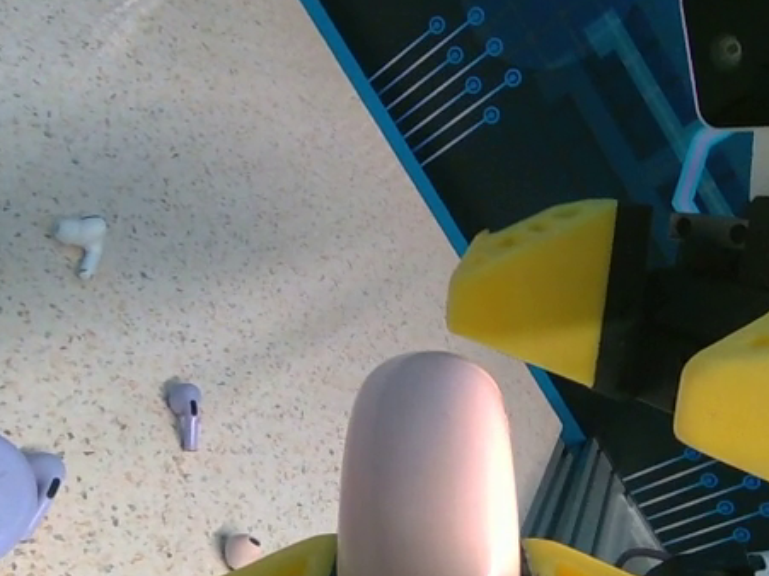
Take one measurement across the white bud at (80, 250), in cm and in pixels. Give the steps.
True size: about 2.8 cm
Edges: (80, 217), (80, 276)
Size in the image = 276 - 217 = 59 px
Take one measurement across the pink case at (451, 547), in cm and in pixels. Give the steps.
True size: about 1.9 cm
Edges: (336, 547), (520, 547)
Size in the image = 520 - 336 = 184 px
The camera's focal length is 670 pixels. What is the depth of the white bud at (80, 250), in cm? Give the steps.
Depth = focal length * true size / size in the image = 670 * 2.8 / 59 = 31.8 cm
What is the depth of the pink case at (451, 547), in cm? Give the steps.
Depth = focal length * true size / size in the image = 670 * 1.9 / 184 = 6.9 cm
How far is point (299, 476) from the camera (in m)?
0.363
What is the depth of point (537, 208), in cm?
71.0
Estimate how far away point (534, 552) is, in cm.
8.1
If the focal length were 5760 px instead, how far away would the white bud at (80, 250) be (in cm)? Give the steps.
Depth = focal length * true size / size in the image = 5760 * 2.8 / 59 = 273.4 cm
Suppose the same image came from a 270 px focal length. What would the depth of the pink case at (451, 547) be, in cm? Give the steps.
Depth = focal length * true size / size in the image = 270 * 1.9 / 184 = 2.8 cm
